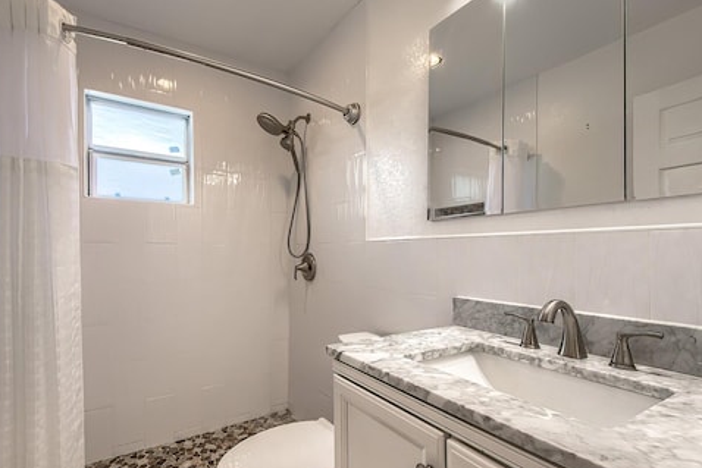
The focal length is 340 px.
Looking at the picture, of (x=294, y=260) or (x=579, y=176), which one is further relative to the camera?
(x=294, y=260)

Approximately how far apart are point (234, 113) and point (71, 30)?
104 cm

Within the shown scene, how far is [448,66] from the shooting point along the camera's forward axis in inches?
50.3

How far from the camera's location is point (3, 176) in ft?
3.09

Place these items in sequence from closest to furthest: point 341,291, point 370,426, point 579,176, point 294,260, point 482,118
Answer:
point 370,426, point 579,176, point 482,118, point 341,291, point 294,260

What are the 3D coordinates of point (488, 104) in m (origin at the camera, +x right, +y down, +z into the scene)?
(0.45, -0.43, 1.16)

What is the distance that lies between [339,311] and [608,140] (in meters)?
1.32

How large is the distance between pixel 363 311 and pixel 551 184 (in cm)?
96

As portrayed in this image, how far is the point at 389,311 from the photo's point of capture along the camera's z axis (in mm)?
1474

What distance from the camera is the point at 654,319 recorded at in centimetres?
80

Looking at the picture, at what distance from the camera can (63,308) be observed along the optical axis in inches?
40.1

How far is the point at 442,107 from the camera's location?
4.22 ft

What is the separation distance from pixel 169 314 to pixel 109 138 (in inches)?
41.0

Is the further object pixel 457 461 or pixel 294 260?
pixel 294 260

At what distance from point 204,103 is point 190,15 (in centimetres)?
44

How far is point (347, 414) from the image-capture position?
0.85 meters

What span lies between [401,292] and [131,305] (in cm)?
144

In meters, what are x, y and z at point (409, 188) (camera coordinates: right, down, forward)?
(0.23, -0.19, 1.43)

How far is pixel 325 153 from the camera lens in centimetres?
196

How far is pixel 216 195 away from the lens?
2024 mm

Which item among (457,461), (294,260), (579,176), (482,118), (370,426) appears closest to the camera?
(457,461)

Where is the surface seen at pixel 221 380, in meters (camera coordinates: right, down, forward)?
(-0.81, 0.91, 2.01)
